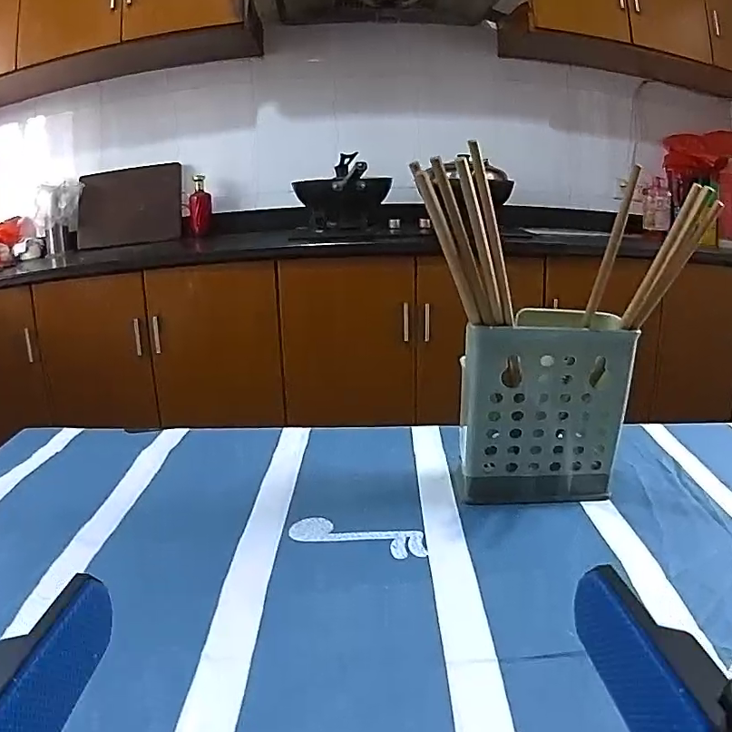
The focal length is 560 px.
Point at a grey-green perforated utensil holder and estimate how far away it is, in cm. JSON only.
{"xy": [544, 387], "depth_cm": 39.0}
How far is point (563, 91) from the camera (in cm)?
178.4
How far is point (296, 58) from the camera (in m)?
1.746
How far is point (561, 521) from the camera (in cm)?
39.5
